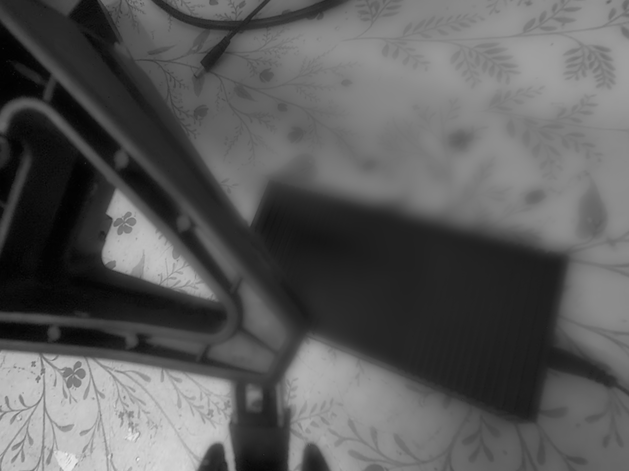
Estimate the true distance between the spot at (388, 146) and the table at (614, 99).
Measured in 3D, the distance from the spot at (388, 146) to the table at (614, 99) is 11.4 cm.
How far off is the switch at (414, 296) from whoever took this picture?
The picture puts the switch at (414, 296) at a depth of 17.4 cm.
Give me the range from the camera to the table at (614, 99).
The camera sees the table at (614, 99) at a depth of 22.3 cm.
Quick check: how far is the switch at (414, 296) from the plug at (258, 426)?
The switch at (414, 296) and the plug at (258, 426) are 11.1 cm apart.
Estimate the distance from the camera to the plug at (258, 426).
Looking through the camera, the plug at (258, 426) is about 7.8 cm away.
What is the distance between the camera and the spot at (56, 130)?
The spot at (56, 130) sits 6.8 cm from the camera.
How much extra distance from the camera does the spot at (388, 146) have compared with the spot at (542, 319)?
The spot at (388, 146) is more remote from the camera than the spot at (542, 319) by 7.1 cm.
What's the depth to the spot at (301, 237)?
The distance between the lens and the spot at (301, 237) is 19.3 cm.
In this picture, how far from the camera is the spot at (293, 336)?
In camera coordinates, the spot at (293, 336) has a depth of 7.3 cm.
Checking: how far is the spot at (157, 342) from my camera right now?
The spot at (157, 342) has a depth from the camera of 7.4 cm.
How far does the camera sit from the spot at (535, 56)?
The camera sees the spot at (535, 56) at a depth of 24.0 cm.
